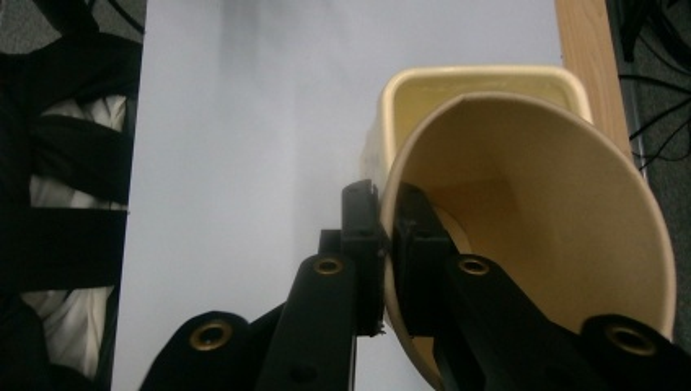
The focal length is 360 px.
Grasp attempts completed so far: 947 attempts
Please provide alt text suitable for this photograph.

A black gripper pinches the rim of a tan cup-shaped container above a pale surface, with a cream-coloured container close by.

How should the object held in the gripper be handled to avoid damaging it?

It should be gripped lightly by its rim so that its thin wall is not crushed or bent.

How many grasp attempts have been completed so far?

A total of 947 grasp attempts have been completed so far.

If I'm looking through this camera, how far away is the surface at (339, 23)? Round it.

Approximately 0.42 m

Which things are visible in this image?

In view are a black gripper, a tan round container, a cream-coloured container with rounded corners, a pale work surface with a wooden strip beside it, dark and white fabric, and black cables.

